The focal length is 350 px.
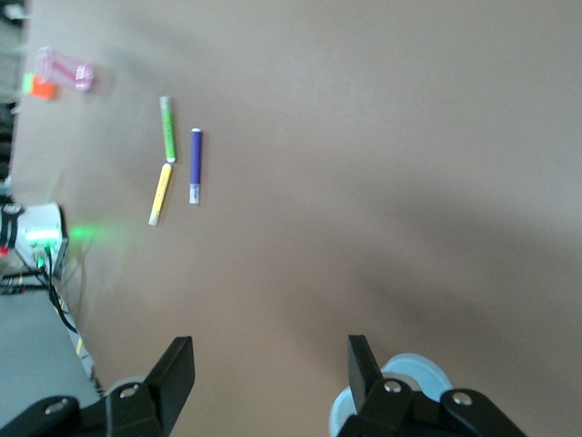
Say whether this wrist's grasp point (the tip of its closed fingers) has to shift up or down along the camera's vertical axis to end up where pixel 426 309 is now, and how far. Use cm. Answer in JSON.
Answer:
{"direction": "down", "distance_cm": 3.6}

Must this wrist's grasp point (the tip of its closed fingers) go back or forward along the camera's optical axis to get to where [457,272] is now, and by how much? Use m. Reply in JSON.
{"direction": "forward", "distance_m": 0.190}

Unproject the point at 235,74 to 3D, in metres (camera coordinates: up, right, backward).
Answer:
(0.237, -0.094, -0.571)

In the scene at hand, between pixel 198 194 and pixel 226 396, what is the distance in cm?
34.8

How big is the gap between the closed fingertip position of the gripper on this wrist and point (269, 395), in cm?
41.1

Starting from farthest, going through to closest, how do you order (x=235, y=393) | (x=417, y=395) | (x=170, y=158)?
(x=170, y=158)
(x=235, y=393)
(x=417, y=395)

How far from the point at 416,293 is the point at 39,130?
1408 mm

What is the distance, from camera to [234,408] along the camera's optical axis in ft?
1.879

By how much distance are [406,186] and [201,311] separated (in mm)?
426

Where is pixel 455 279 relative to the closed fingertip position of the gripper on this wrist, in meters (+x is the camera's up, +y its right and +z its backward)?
(-0.001, 0.175, -0.191)

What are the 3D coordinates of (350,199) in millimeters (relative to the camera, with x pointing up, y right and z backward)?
(25, 70, -433)

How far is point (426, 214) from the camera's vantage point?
37.4 cm

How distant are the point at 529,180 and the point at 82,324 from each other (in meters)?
1.111

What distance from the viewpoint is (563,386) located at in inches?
11.79

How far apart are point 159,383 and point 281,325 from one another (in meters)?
0.402

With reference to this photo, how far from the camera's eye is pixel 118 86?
2.753ft

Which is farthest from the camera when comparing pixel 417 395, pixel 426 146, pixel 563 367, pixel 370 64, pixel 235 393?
pixel 235 393

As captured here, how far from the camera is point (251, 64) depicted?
0.546 m

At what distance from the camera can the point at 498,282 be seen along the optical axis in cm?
33.0

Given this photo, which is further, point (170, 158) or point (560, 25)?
point (170, 158)

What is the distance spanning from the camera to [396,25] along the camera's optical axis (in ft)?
1.295

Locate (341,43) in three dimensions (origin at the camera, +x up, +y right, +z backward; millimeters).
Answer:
(223, 61, -442)

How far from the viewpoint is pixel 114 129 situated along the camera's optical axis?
33.60 inches

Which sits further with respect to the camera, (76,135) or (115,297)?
(76,135)

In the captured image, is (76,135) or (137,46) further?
(76,135)

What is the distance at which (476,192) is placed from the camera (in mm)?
342

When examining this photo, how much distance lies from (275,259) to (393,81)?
280 mm
